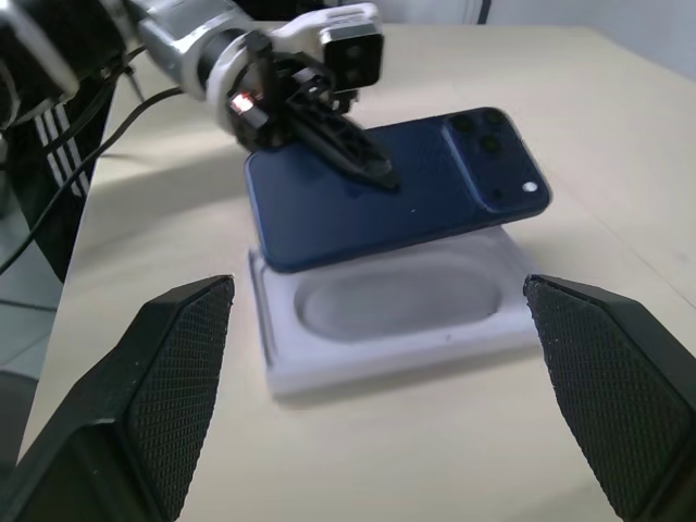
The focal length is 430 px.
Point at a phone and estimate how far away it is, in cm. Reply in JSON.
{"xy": [470, 176], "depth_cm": 22.6}
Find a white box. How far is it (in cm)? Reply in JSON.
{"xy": [431, 303], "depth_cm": 24.9}
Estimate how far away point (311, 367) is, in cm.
22.0
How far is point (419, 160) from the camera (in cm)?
22.9
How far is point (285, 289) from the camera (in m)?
0.255
